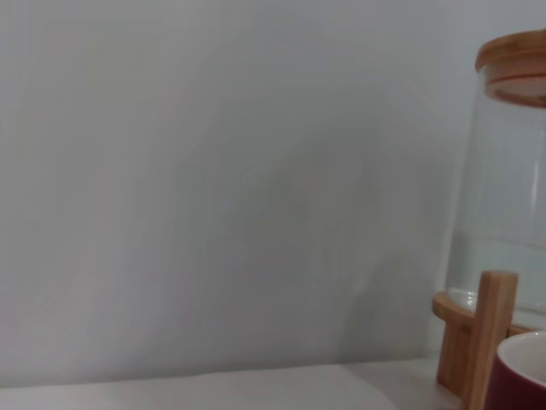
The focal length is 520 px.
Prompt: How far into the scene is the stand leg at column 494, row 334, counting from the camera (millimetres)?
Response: 364 millimetres

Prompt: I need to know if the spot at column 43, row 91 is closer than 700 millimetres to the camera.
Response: Yes

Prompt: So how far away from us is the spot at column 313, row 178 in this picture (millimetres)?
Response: 516 millimetres

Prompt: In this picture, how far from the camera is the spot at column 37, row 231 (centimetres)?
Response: 41.5 centimetres

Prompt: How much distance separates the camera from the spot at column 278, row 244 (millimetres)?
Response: 508 millimetres

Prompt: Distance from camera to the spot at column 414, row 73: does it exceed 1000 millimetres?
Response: No

